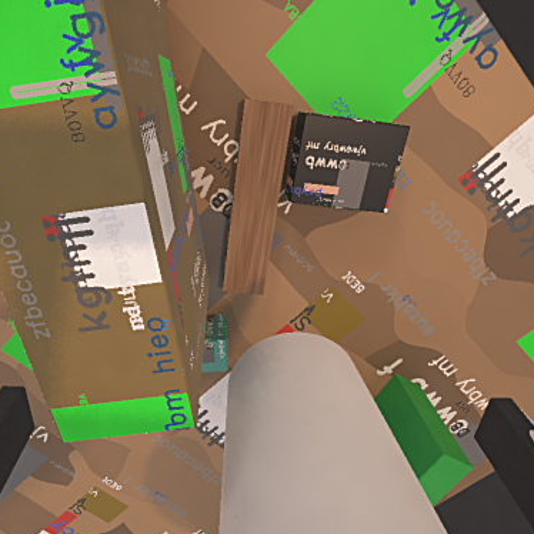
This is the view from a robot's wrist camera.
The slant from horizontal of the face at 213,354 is 0 degrees.
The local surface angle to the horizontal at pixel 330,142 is 0 degrees.
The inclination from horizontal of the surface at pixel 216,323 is 90 degrees.
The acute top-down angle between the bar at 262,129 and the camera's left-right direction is 82 degrees.
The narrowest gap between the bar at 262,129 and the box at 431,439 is 140 millimeters.
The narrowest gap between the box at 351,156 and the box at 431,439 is 148 millimeters.
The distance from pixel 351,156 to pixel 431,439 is 197 millimeters.
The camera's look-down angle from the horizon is 67 degrees.
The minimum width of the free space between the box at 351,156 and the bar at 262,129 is 5 millimeters.
